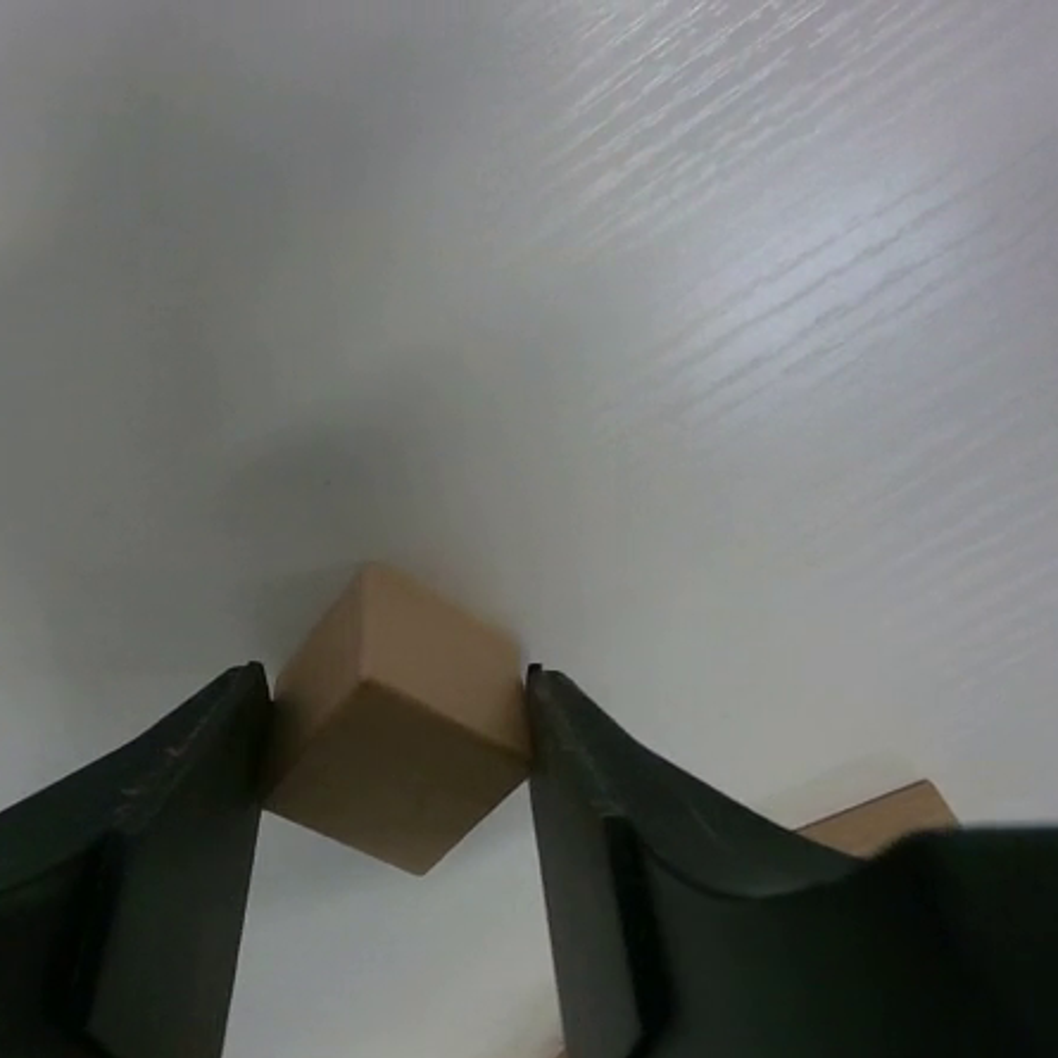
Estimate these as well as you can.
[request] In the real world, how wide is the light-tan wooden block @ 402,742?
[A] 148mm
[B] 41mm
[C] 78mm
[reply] [B]
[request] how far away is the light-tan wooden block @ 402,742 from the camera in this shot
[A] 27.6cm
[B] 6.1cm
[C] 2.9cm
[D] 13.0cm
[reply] [D]
